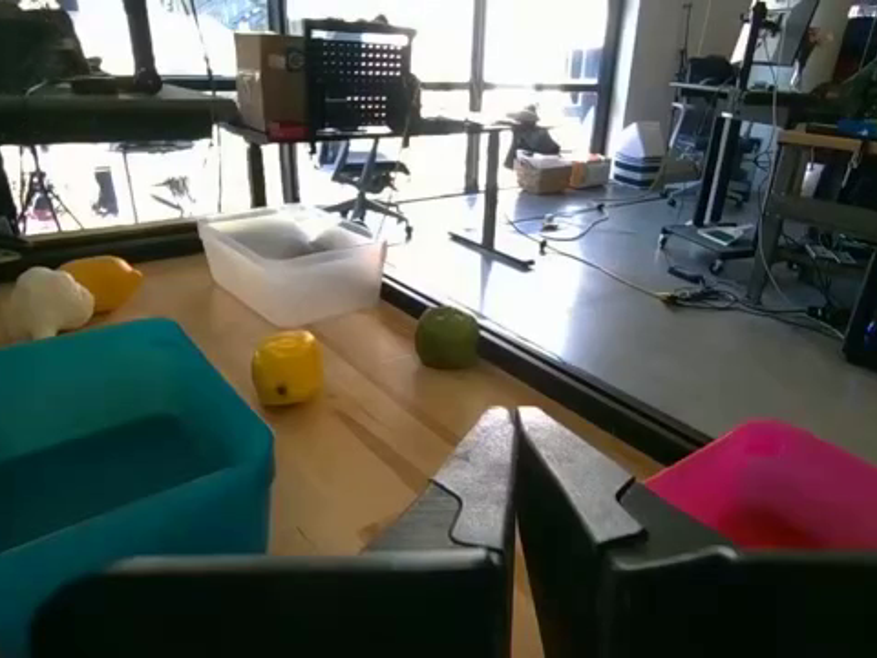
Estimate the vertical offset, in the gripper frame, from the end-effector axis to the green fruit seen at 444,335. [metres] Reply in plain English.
The TCP, moving up or down in the gripper's own frame to center on the green fruit seen at 444,335, needs to go 0.11 metres down.
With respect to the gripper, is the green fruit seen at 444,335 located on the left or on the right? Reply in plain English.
Relative to the end effector, the green fruit seen at 444,335 falls on the left.
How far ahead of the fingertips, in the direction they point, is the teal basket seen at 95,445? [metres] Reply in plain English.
Only counting the approach direction, the teal basket seen at 95,445 is forward of the fingertip plane by 0.22 metres.
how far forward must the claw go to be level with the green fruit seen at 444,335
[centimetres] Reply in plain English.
The forward offset of the green fruit seen at 444,335 from the gripper's fingertips along the approach axis is 34 centimetres.
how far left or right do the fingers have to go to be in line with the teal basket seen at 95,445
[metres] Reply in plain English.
Lining my fingers up with the teal basket seen at 95,445 takes a sideways move of 0.24 metres to the left.
